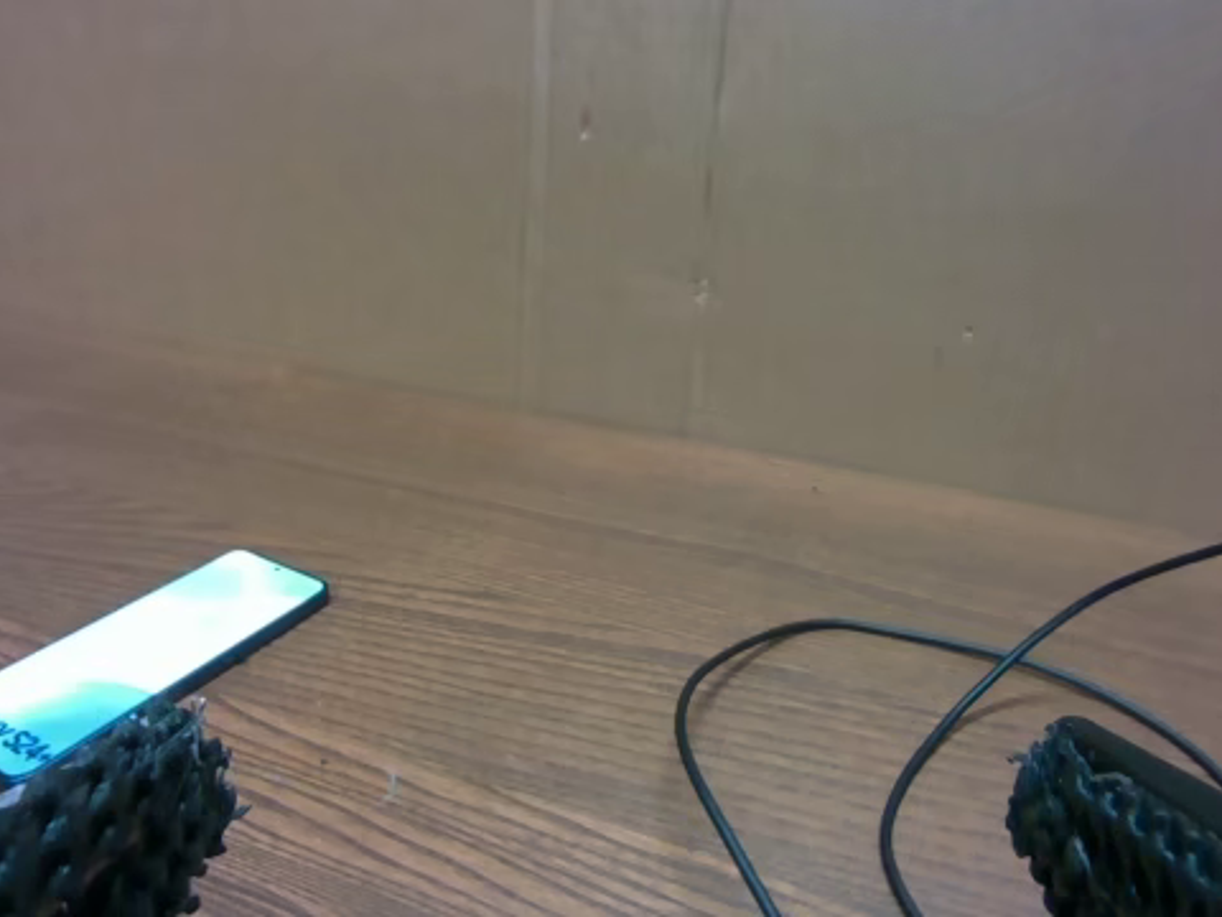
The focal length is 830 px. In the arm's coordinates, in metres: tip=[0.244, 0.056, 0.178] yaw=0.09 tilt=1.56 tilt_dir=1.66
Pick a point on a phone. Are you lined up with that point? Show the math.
Phone: pixel (151, 650)
Going straight down, the gripper lands: below the picture
Gap right in the picture ≈ -0.220 m
Gap up in the picture ≈ 0.237 m
Picture right, in the arm's axes = (cos(yaw), sin(yaw)) = (cos(0.09), sin(0.09)) = (0.996, 0.090)
Picture up, in the arm's axes = (-sin(yaw), cos(yaw)) = (-0.090, 0.996)
Move = gap right × picture right + gap up × picture up = -0.220 × (0.996, 0.090) + 0.237 × (-0.090, 0.996) = (-0.240, 0.216) m
New position = tip + move = (0.244, 0.056) + (-0.240, 0.216) = (0.004, 0.272) m
Length of the move = √((-0.240)² + 0.216²) = 0.323 m
Lined up (within 0.02 m)? 0.323 ≥ 0.02, so no
